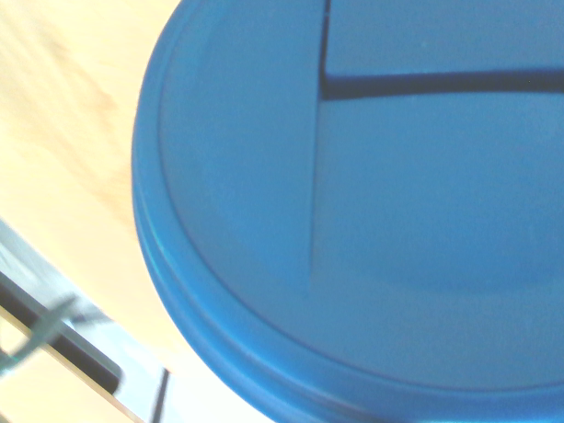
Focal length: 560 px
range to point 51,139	35.1 cm
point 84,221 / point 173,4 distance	14.8 cm
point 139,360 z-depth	140.5 cm
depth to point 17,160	35.3 cm
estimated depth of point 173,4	33.9 cm
